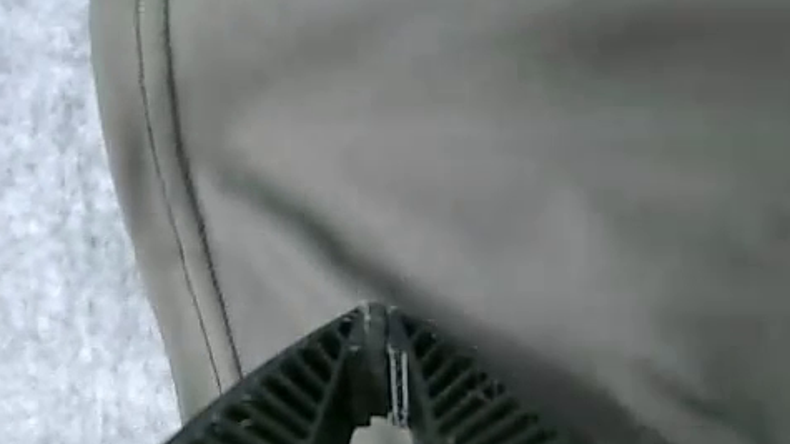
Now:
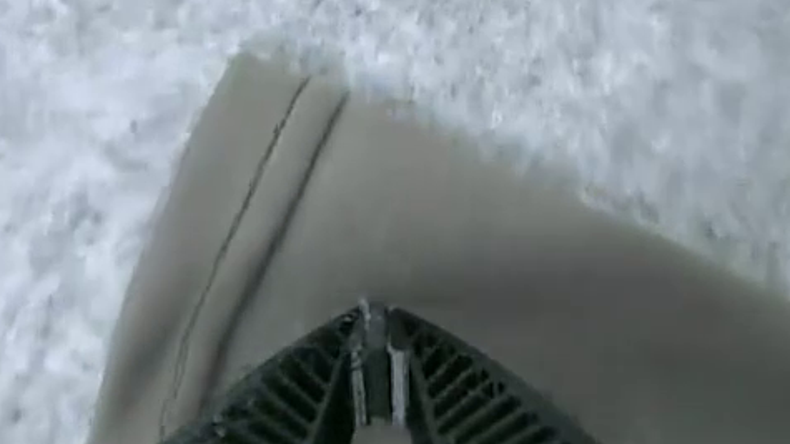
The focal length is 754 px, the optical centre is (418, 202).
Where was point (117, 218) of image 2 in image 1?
[90, 99]
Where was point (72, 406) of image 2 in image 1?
[121, 225]
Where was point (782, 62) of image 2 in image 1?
out of view
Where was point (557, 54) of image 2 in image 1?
out of view
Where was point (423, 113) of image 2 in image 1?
out of view
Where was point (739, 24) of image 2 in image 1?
out of view
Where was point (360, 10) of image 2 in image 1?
out of view
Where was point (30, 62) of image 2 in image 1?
out of view
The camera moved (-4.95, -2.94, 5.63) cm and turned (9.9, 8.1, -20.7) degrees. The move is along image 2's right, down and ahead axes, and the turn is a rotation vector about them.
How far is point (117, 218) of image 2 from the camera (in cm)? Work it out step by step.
Same point in image 1: (90, 99)
Lens distortion: small
Without the rotation = (90, 99) rotated by (-9.9, -8.1, 20.7) degrees = (4, 91)
Parallax in y = 91 − 218 = -127 px
Pixels from centre = 91 − 202 = -111 px
Depth = (focal length × move down − pixels from centre × move ahead) / parallax = (754 × (-2.94) − (-111) × 5.63) / (-127) = (-2216.76 − (-624.93)) / (-127) = -1591.83 / (-127) = 12.5 cm
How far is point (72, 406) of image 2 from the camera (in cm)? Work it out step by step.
Same point in image 1: (121, 225)
Lens distortion: small
Without the rotation = (121, 225) rotated by (-9.9, -8.1, 20.7) degrees = (-23, 225)
Parallax in y = 225 − 406 = -181 px
Pixels from centre = 225 − 202 = 23 px
Depth = (focal length × move down − pixels from centre × move ahead) / parallax = (754 × (-2.94) − 23 × 5.63) / (-181) = (-2216.76 − 129.49) / (-181) = -2346.25 / (-181) = 13.0 cm
